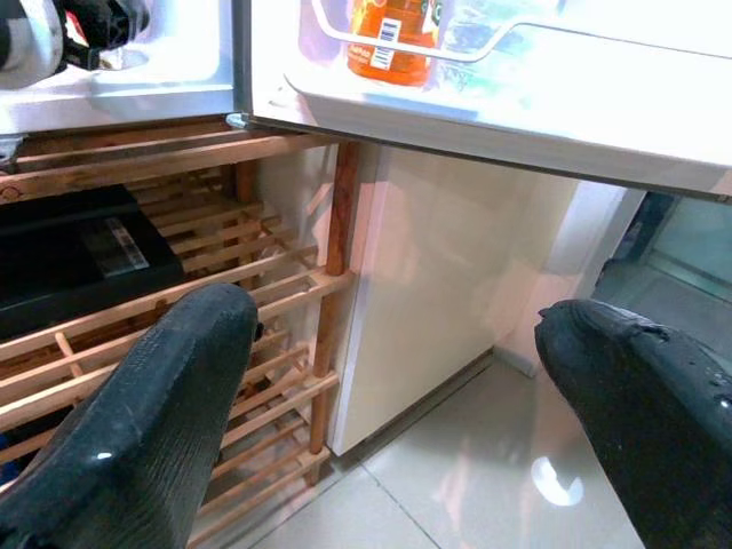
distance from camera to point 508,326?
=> Its depth is about 102.5 centimetres.
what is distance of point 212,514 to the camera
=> Point 212,514 sits about 75.5 centimetres away.
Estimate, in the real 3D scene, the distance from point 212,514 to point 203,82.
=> Estimated: 67.2 centimetres.
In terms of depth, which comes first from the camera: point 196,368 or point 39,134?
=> Point 196,368, I think.
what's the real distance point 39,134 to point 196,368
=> 36.3 centimetres
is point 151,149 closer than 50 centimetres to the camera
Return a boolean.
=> True
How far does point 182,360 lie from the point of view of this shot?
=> 6.8 centimetres or so.
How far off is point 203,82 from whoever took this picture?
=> About 39.5 centimetres.
